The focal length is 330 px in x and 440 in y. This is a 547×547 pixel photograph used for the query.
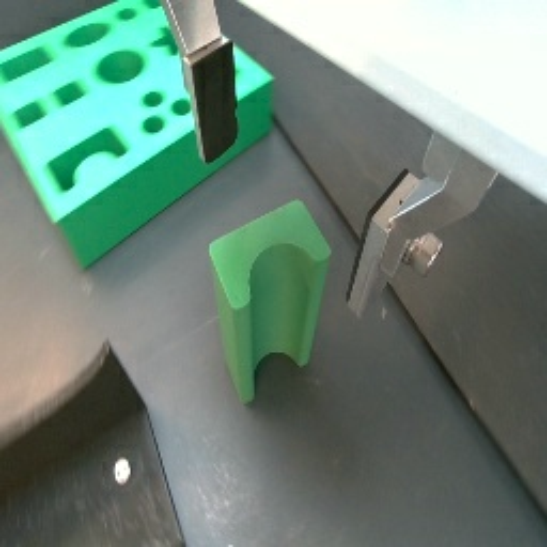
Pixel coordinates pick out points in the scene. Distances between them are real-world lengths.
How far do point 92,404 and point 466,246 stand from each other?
0.268 meters

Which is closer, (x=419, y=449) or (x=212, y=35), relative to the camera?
(x=212, y=35)

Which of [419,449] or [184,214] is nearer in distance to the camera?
[419,449]

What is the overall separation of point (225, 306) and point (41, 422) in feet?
0.371

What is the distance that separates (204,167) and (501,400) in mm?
290

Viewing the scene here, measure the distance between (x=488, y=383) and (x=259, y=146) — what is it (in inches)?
10.71

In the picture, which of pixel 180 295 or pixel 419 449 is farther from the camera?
pixel 180 295

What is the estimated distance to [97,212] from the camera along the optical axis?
277 millimetres

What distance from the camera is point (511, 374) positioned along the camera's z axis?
0.222m

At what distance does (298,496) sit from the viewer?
21.7 centimetres

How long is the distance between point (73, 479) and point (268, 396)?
0.134 meters

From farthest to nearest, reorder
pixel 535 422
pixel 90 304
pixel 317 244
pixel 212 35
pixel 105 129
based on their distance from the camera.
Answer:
pixel 105 129 > pixel 90 304 > pixel 535 422 > pixel 317 244 > pixel 212 35

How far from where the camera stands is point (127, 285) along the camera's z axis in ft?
0.949

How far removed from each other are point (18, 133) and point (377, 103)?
328 millimetres

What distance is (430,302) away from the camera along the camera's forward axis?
260 millimetres

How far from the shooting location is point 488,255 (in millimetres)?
236

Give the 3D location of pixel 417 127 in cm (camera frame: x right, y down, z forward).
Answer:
(12.6, -9.2, 27.6)

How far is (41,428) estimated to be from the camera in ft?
0.608

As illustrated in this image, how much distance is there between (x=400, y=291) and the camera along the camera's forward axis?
27.6 cm

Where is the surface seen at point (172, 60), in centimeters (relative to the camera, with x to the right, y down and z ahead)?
(-10.3, -17.3, 35.9)

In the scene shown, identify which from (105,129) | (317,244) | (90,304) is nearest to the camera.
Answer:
(317,244)

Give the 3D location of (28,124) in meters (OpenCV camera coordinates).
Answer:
(-0.238, -0.111, 0.329)

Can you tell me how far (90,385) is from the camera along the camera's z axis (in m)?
0.187
